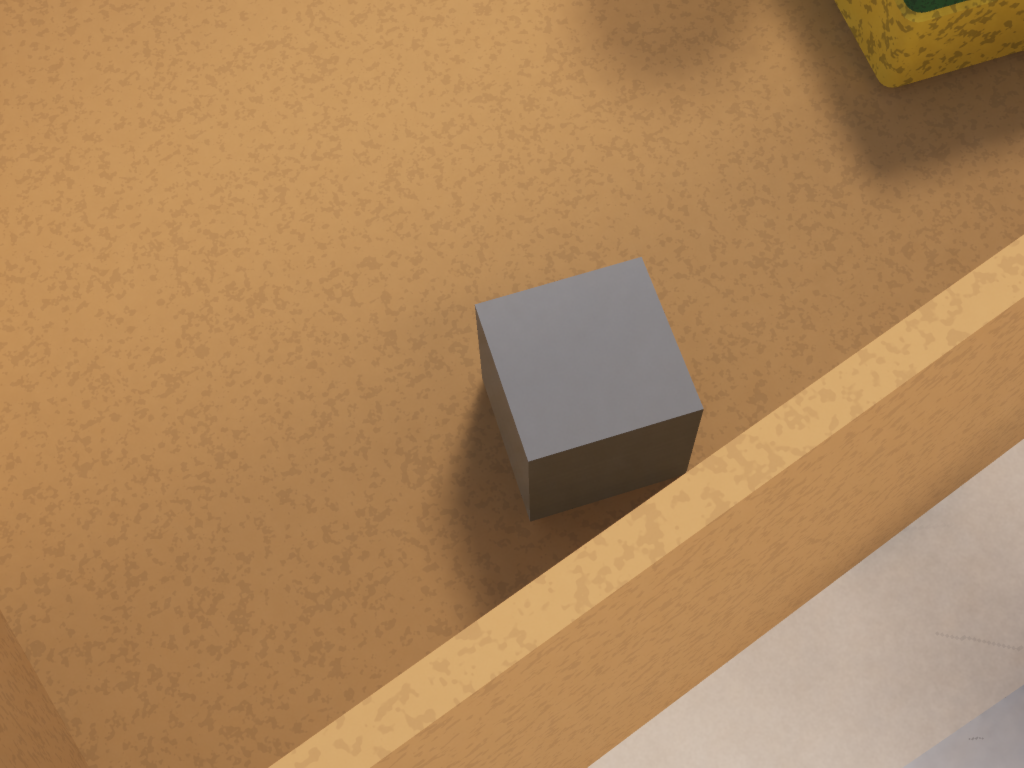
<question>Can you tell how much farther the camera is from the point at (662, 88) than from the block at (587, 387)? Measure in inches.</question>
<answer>2.6 inches</answer>
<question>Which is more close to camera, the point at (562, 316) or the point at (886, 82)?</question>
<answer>the point at (562, 316)</answer>
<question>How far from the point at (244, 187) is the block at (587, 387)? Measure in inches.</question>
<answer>4.1 inches</answer>
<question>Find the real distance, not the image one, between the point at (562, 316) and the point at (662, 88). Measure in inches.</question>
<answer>3.4 inches</answer>
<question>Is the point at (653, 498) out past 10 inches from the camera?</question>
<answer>no</answer>
